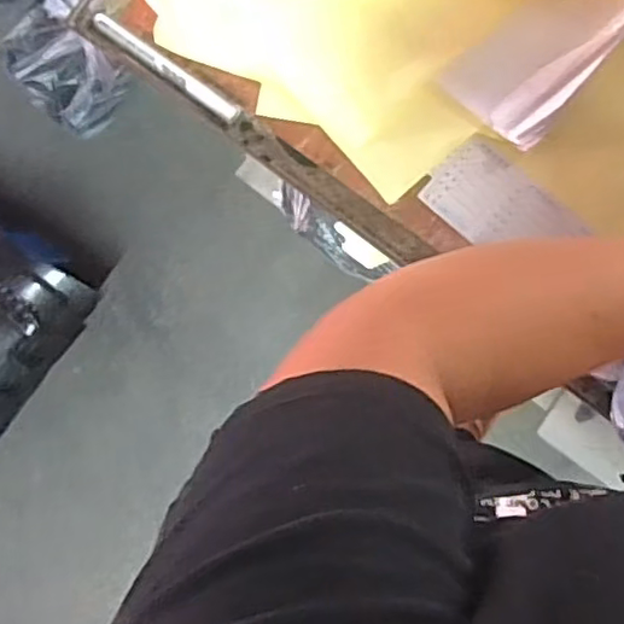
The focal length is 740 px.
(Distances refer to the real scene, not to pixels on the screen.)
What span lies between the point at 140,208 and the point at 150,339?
9.11 inches

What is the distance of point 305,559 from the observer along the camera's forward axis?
199mm

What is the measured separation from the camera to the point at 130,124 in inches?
49.86

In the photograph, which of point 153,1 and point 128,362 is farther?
point 128,362

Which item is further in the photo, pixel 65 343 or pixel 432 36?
pixel 65 343

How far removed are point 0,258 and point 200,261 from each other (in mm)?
316

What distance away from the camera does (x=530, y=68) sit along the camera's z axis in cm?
54.6

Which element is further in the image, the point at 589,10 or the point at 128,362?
the point at 128,362

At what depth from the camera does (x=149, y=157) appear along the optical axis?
1.28 metres

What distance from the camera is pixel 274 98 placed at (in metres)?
0.58

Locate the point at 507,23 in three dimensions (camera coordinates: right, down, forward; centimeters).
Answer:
(15.0, -22.0, 54.0)

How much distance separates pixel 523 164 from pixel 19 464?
1098 millimetres

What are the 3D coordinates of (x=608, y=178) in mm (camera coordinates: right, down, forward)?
(227, -102, 548)

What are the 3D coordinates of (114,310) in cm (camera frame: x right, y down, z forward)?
(-34.5, -0.6, 132.4)

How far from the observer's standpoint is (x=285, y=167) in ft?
2.00

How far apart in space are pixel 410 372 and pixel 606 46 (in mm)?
377

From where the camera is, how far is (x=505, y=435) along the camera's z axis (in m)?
1.24

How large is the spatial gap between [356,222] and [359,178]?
4.1 centimetres

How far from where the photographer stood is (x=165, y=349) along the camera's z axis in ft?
4.34

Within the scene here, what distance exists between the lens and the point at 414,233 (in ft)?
1.90

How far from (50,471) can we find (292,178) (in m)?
0.96
